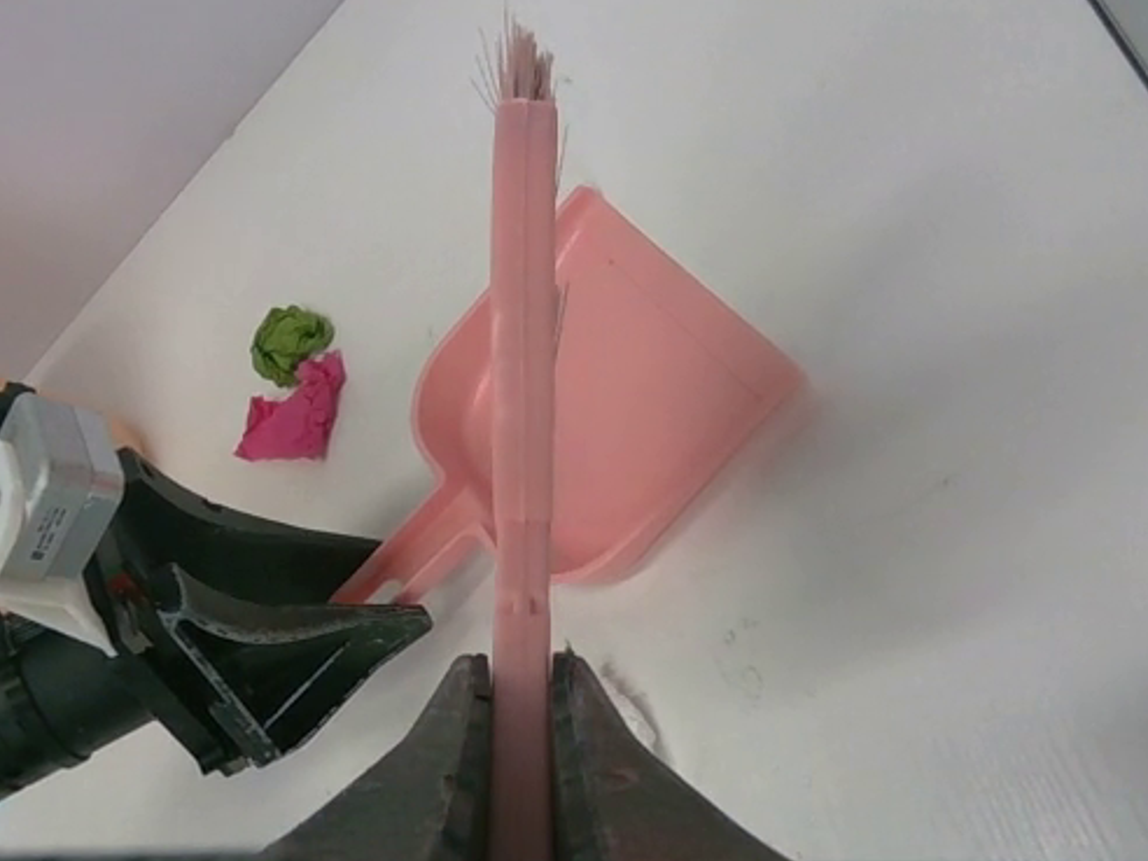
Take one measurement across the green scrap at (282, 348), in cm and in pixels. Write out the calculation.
Physical span ≈ 4.4 cm
Opposite edges: (260, 374), (313, 312)
Span in pixels = √((313 - 260)² + (374 - 312)²) = 82 px
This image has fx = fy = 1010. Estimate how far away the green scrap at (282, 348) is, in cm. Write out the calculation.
Distance = focal length × physical span / span in pixels = 1010 × 4.4 / 82 = 54.2 cm
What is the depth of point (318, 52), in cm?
58.3
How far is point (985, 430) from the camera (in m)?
0.305
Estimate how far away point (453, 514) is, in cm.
41.4
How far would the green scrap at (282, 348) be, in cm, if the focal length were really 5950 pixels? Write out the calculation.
Distance = focal length × physical span / span in pixels = 5950 × 4.4 / 82 = 319.3 cm
